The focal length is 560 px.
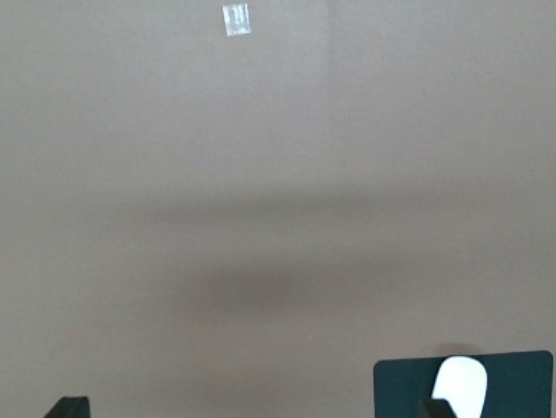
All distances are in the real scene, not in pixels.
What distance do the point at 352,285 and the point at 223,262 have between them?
145 mm

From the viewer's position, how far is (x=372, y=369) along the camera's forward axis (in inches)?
25.11

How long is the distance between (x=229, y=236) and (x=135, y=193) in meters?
0.110

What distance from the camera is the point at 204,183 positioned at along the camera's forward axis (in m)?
0.596

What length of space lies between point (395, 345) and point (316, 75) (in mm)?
313

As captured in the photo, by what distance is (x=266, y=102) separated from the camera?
22.68 inches

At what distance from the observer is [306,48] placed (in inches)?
22.16

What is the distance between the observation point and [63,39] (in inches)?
22.30

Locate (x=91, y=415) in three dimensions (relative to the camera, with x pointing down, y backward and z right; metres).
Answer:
(0.242, -0.657, -0.218)

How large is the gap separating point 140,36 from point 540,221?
46.7 cm

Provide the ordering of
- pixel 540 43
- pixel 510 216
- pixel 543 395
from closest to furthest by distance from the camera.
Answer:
1. pixel 540 43
2. pixel 510 216
3. pixel 543 395

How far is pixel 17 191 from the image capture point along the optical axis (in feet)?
1.976

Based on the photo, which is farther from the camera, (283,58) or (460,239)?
(460,239)

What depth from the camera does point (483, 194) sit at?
592mm

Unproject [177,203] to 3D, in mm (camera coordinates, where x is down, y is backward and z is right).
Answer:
(-6, -601, -107)

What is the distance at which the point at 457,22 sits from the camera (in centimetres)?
55.4

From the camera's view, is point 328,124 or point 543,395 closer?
point 328,124

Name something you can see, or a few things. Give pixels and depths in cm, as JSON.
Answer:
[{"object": "white mouse", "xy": [459, 391], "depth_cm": 62.9}]
